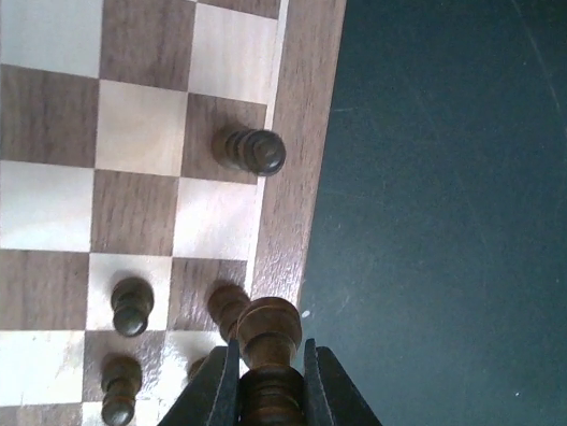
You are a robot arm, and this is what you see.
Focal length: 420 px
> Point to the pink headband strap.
no pink headband strap in this image
